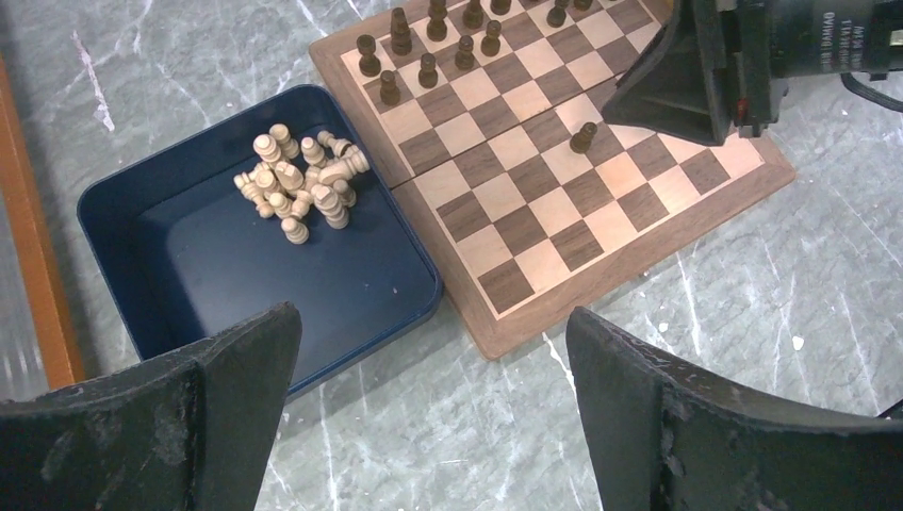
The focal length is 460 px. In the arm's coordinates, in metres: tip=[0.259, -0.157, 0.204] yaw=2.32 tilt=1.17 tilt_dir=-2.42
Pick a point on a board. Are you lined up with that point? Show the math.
Board: pixel (543, 223)
Where the gripper would land if lowered vertically: (428, 355)
Error right in the picture: about 0.084 m
Error up in the picture: about 0.094 m
Picture right, in the arm's axes = (cos(yaw), sin(yaw)) = (cos(2.32), sin(2.32)) = (-0.681, 0.732)
Picture up, in the arm's axes = (-sin(yaw), cos(yaw)) = (-0.732, -0.681)
Move = error right * picture right + error up * picture up = 0.084 * (-0.681, 0.732) + 0.094 * (-0.732, -0.681) = (-0.126, -0.003) m
New position = tip + move = (0.259, -0.157) + (-0.126, -0.003) = (0.133, -0.160) m
Distance to move = sqrt((-0.126)^2 + (-0.003)^2) = 0.126 m
Lined up (within 0.02 m)? 0.126 >= 0.02, so no
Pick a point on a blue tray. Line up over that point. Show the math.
Blue tray: pixel (201, 263)
Where the gripper would land if lowered vertically: (428, 355)
Error right in the picture: about -0.172 m
Error up in the picture: about 0.066 m
Picture right, in the arm's axes = (cos(yaw), sin(yaw)) = (cos(2.32), sin(2.32)) = (-0.681, 0.732)
Picture up, in the arm's axes = (-sin(yaw), cos(yaw)) = (-0.732, -0.681)
Move = error right * picture right + error up * picture up = -0.172 * (-0.681, 0.732) + 0.066 * (-0.732, -0.681) = (0.069, -0.171) m
New position = tip + move = (0.259, -0.157) + (0.069, -0.171) = (0.328, -0.328) m
Distance to move = sqrt(0.069^2 + (-0.171)^2) = 0.184 m
Lined up before moving (within 0.02 m)? 0.184 >= 0.02, so no
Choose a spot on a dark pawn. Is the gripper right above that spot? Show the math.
Dark pawn: pixel (490, 45)
Where the gripper would land if lowered vertically: (428, 355)
Error right in the picture: about 0.046 m
Error up in the picture: about 0.242 m
Picture right, in the arm's axes = (cos(yaw), sin(yaw)) = (cos(2.32), sin(2.32)) = (-0.681, 0.732)
Picture up, in the arm's axes = (-sin(yaw), cos(yaw)) = (-0.732, -0.681)
Move = error right * picture right + error up * picture up = 0.046 * (-0.681, 0.732) + 0.242 * (-0.732, -0.681) = (-0.208, -0.131) m
New position = tip + move = (0.259, -0.157) + (-0.208, -0.131) = (0.051, -0.288) m
Distance to move = sqrt((-0.208)^2 + (-0.131)^2) = 0.246 m
Lined up (within 0.02 m)? 0.246 >= 0.02, so no
